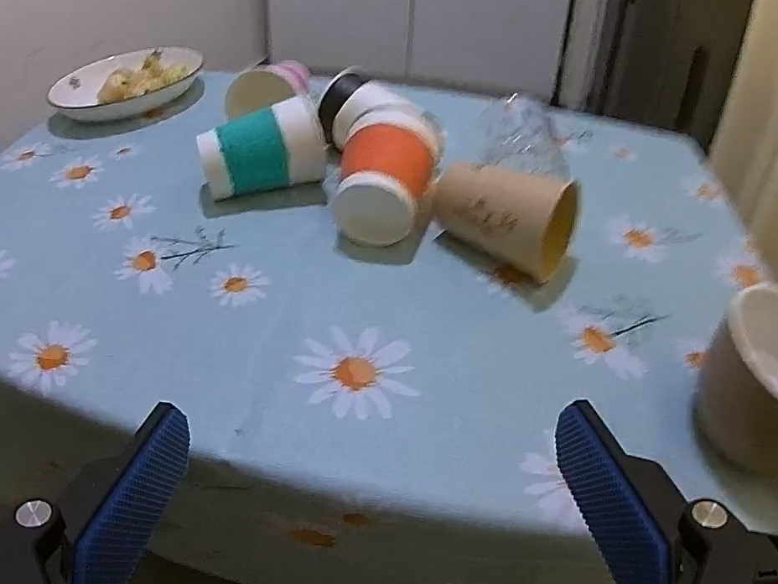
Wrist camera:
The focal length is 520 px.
If the orange-sleeved cup at <396, 146> had been mistakenly moved to exactly where the brown paper cup at <516, 218> is, which way would it need to go back in the image, right or left? left
Counting objects from the left edge of the photo, would the brown paper cup at <516, 218> be counted before the orange-sleeved cup at <396, 146>? no
